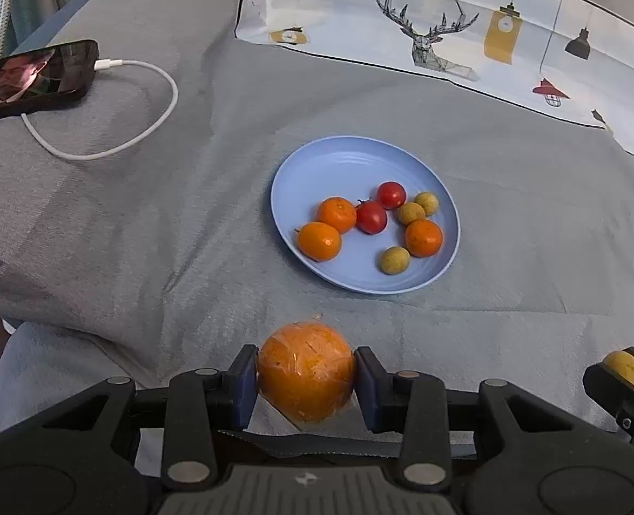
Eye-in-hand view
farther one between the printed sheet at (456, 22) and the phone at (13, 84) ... The printed sheet.
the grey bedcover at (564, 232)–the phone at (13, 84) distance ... 61.3 centimeters.
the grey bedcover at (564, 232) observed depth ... 45.5 centimeters.
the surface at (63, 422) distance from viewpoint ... 7.1 centimeters.
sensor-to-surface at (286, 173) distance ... 40.7 centimeters.
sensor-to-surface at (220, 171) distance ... 41.6 centimeters.
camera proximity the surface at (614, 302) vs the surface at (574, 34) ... The surface at (614, 302).
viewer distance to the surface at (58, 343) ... 23.7 centimeters.
